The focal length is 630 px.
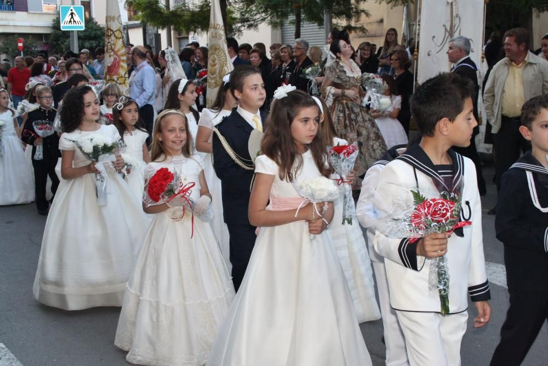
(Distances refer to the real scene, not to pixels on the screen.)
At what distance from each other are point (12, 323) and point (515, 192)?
442cm

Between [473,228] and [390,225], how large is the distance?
1.93 ft

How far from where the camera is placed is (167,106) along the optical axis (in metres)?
8.07

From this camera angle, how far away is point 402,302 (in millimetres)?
3182

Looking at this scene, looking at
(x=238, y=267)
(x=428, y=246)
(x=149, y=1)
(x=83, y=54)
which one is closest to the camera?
(x=428, y=246)

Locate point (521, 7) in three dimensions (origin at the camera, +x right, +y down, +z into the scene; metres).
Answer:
(4.68, -3.31, 11.95)

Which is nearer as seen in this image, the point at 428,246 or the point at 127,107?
the point at 428,246

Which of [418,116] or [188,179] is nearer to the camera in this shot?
[418,116]

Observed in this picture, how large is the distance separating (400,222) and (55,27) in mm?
47366

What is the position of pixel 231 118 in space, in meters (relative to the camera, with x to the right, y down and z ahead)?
(-0.33, -0.50, 4.90)

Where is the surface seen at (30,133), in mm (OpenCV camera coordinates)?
(-3808, -767, 9898)

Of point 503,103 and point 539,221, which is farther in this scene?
point 503,103

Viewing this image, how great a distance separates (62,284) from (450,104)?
13.5ft

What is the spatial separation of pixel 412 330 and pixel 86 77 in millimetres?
7710

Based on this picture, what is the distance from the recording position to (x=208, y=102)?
1009 cm

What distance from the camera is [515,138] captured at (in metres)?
8.33

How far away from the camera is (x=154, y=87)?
11.3 metres

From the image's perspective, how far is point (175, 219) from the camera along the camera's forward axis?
189 inches

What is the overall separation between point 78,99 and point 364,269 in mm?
3196

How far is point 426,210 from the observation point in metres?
2.81

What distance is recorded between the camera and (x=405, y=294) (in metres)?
3.18

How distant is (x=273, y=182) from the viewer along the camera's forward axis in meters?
3.85

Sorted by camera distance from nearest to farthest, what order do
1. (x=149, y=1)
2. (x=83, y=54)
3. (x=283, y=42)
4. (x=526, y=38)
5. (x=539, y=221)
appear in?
1. (x=539, y=221)
2. (x=526, y=38)
3. (x=149, y=1)
4. (x=83, y=54)
5. (x=283, y=42)
